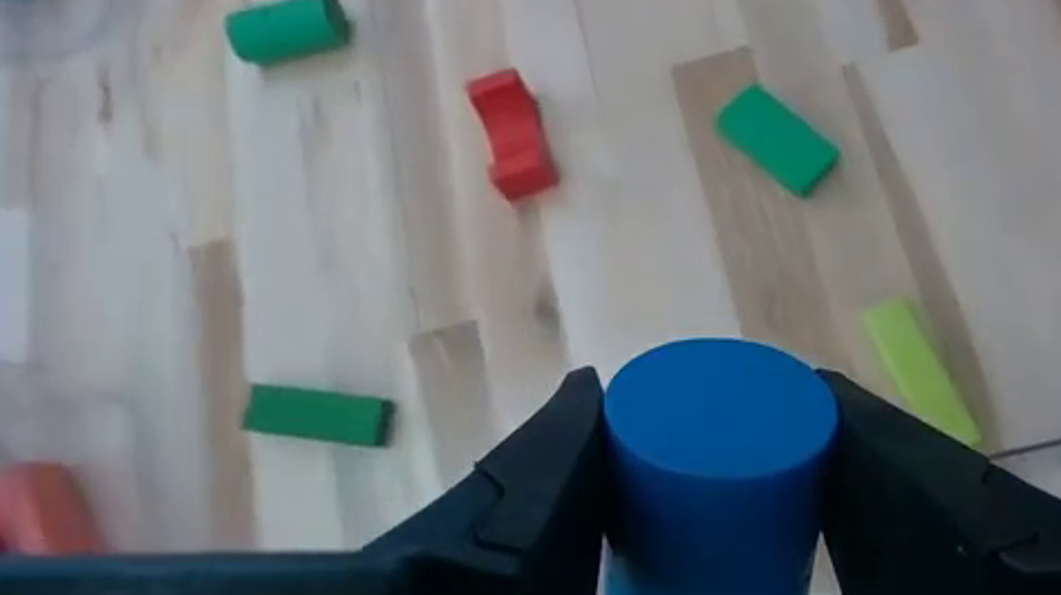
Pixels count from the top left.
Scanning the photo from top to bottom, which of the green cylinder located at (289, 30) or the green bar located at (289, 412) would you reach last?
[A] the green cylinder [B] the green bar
B
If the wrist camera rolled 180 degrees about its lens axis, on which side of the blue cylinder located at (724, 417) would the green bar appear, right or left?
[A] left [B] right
B
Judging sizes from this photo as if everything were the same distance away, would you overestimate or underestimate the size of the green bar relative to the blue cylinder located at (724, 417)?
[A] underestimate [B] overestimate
A
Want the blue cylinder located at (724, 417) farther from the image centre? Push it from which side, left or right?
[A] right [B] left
B
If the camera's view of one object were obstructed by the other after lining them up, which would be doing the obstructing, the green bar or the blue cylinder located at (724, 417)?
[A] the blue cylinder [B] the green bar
A
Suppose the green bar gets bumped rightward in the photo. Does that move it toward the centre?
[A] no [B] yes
B
